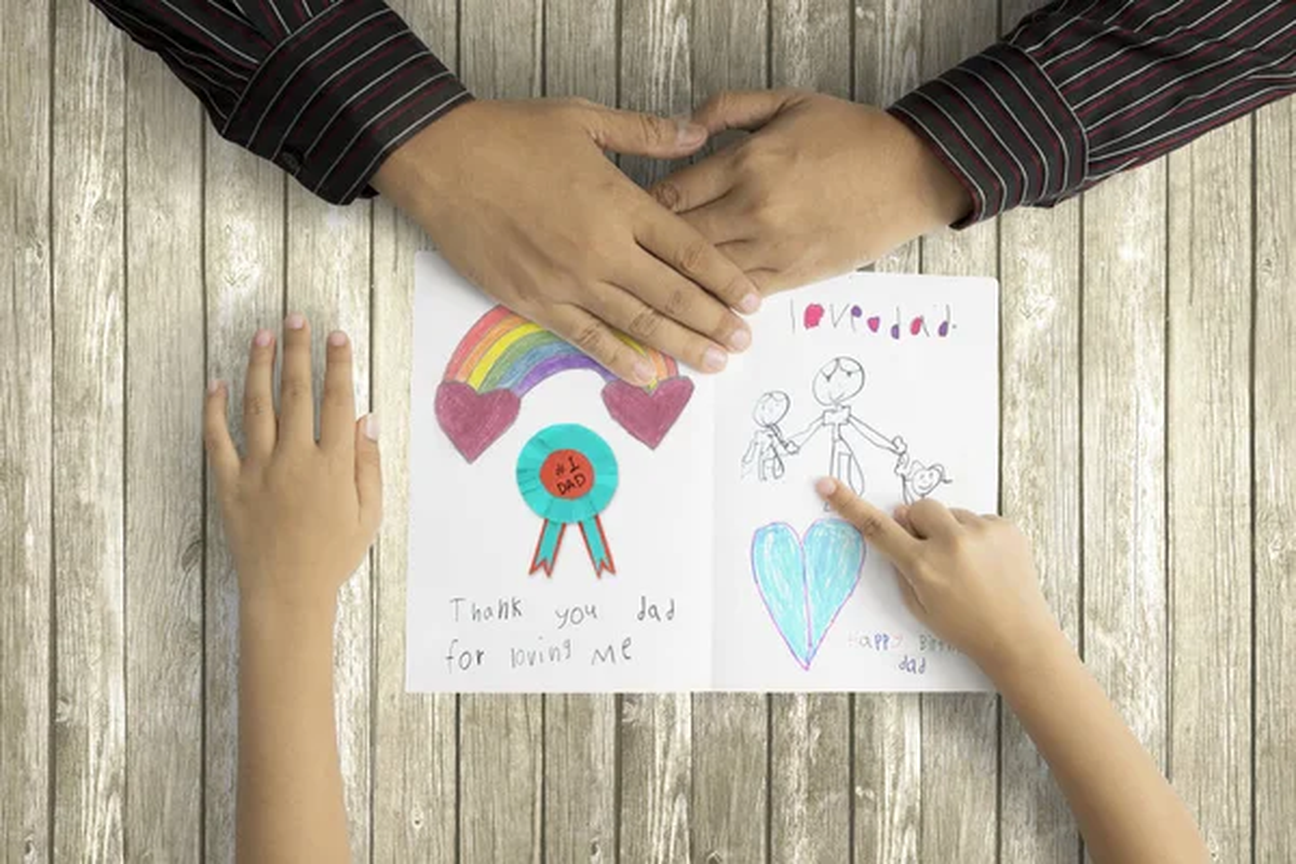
Whats the length of the blue ribbon rosette
I need it in millimetres. Answer: ~76 millimetres.
how wide the blue ribbon rosette is, in millimetres? Answer: ~46 millimetres.
Along its longest axis, how long is the open greeting card, in millimetres? Answer: ~299 millimetres.
